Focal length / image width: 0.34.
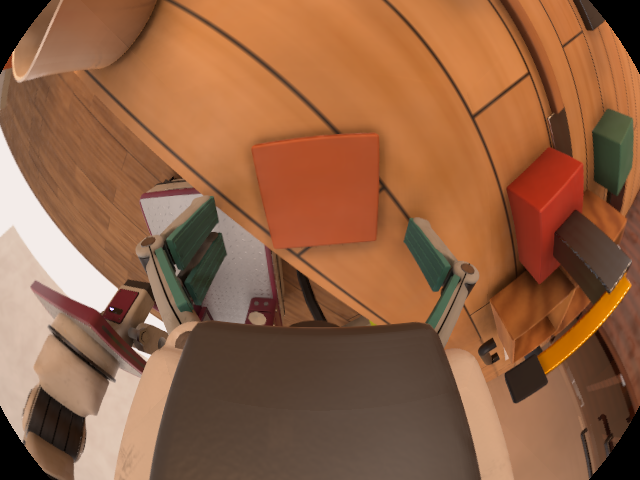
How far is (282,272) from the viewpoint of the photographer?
3.746 feet

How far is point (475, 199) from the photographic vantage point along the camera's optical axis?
0.134 m

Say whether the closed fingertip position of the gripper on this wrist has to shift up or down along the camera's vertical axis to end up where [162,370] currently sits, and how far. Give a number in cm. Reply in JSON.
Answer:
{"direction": "down", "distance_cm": 3.6}

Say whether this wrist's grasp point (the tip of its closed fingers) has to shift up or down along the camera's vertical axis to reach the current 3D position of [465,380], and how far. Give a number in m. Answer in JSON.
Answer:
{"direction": "down", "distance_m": 0.038}

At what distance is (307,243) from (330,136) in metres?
0.071

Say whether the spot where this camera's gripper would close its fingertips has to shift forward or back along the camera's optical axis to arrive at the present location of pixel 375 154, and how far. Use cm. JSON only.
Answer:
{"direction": "back", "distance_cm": 2.0}

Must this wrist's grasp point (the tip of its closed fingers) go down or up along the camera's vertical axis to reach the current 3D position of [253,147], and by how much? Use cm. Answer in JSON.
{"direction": "up", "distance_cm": 4.4}

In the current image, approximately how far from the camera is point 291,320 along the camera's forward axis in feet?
4.579

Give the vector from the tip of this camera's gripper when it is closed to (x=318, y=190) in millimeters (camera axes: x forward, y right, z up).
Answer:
(-8, 3, 21)

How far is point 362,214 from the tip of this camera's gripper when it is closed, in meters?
0.032

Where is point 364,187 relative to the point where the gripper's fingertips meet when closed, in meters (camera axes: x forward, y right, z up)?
(-0.009, 0.030, 0.023)

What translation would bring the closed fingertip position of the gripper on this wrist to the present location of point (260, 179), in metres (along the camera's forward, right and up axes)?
(-0.013, -0.031, 0.027)

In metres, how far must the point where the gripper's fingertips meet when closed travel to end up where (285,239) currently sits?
0.023

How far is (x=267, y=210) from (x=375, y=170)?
0.228 feet

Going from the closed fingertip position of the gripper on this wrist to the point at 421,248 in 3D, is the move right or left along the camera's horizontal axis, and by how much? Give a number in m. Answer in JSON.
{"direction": "right", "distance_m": 0.062}

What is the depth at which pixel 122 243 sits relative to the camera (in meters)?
1.025

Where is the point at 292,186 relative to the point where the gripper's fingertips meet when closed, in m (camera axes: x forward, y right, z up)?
(-0.010, -0.012, 0.023)

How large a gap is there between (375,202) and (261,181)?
70 millimetres

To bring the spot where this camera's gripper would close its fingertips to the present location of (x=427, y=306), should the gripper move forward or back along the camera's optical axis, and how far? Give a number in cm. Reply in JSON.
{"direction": "forward", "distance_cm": 7.1}

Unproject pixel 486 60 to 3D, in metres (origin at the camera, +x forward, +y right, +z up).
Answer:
(0.076, 0.108, 0.117)
